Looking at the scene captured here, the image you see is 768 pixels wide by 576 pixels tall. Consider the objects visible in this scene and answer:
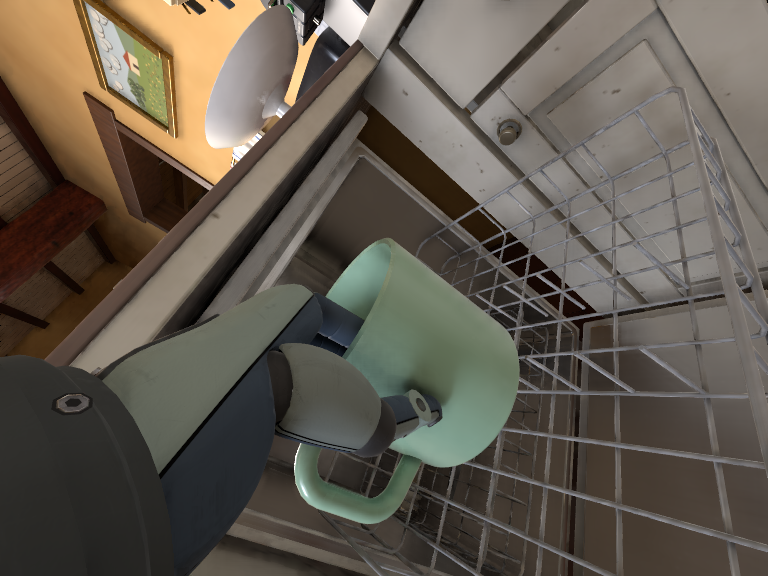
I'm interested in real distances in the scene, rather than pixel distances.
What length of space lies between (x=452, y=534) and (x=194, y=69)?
1.947 metres

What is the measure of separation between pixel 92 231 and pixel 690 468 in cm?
518.7

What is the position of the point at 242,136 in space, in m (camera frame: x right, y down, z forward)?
(-0.263, -0.282, 0.560)

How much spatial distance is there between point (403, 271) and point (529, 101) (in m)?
0.450

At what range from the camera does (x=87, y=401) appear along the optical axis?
4.2cm

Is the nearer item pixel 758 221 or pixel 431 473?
pixel 758 221

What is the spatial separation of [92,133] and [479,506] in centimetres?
298.5

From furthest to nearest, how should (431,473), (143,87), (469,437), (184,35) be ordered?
(143,87)
(184,35)
(431,473)
(469,437)

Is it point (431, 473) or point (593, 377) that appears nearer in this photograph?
point (593, 377)

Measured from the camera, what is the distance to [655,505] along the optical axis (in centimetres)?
47.2

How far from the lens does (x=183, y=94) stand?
1.463 metres

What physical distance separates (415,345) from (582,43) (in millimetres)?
467

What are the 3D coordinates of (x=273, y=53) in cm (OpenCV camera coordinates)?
(-17.3, -36.8, 47.3)

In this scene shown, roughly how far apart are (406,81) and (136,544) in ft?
1.830

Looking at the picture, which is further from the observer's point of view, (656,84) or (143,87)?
(143,87)

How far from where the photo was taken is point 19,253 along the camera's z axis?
2507 millimetres

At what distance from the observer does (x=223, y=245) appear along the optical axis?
0.876ft

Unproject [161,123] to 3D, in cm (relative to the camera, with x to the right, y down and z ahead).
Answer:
(-122.9, -90.8, 166.4)

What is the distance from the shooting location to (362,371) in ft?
0.429

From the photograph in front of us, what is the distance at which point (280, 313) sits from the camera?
3.66 inches

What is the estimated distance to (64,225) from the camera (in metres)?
2.704

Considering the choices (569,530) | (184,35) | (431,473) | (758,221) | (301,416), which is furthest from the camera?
(184,35)

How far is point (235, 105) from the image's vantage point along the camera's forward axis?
475 millimetres
